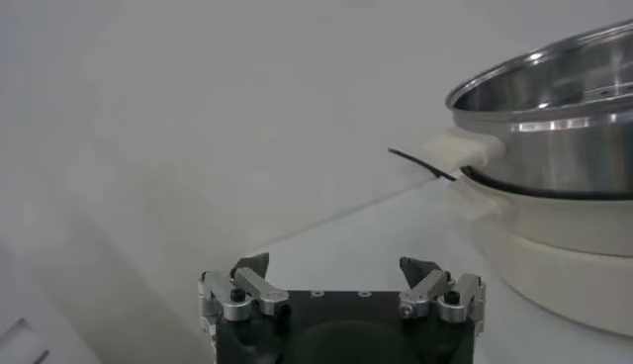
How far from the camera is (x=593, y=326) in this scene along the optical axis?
0.994ft

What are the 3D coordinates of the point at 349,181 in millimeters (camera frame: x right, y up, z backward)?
(66, 4, -682)

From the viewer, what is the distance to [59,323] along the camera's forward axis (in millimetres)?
576

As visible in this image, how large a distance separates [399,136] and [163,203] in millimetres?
498

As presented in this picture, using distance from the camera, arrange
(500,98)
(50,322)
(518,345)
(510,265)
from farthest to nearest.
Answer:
1. (50,322)
2. (500,98)
3. (510,265)
4. (518,345)

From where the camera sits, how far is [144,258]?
0.69m

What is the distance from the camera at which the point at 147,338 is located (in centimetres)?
76.0

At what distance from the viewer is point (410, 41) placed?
0.60 metres

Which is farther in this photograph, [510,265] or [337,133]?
[337,133]

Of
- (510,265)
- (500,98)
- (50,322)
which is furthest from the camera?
(50,322)

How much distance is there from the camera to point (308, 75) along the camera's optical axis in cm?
60.6

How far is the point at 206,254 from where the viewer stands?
0.70 metres

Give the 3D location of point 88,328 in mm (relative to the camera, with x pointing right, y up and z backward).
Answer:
(-526, -333, -737)

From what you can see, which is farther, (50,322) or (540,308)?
(50,322)

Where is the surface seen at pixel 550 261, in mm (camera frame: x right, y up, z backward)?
(213, -71, -295)

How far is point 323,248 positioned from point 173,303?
393mm

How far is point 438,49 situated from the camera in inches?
24.11

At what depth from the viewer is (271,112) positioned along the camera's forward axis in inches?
24.45

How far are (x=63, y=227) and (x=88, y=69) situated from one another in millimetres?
324

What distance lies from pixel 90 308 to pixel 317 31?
30.03 inches

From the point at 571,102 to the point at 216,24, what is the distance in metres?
0.56

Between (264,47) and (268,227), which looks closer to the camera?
(264,47)

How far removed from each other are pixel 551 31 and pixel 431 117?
0.28m
